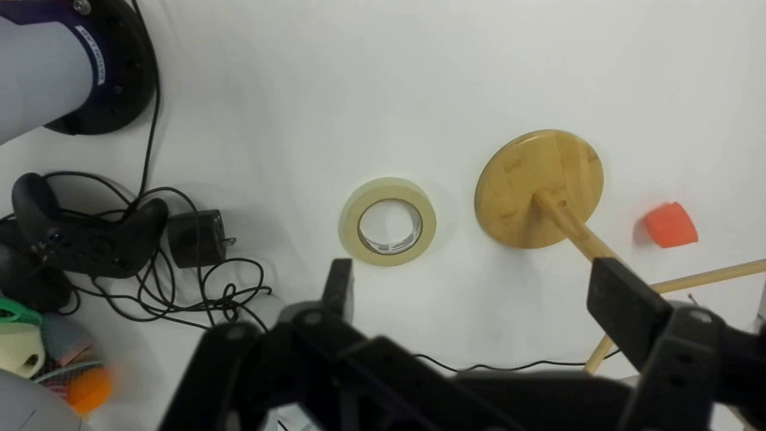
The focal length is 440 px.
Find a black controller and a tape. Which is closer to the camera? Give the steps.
Black controller: pixel (97, 247), depth ~ 48.6 cm
Tape: pixel (384, 255), depth ~ 57.1 cm
Comparison: 48.6 < 57.1
Closer: black controller
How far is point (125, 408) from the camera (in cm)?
67.1
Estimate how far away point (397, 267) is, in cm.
60.1
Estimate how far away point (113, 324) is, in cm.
59.3
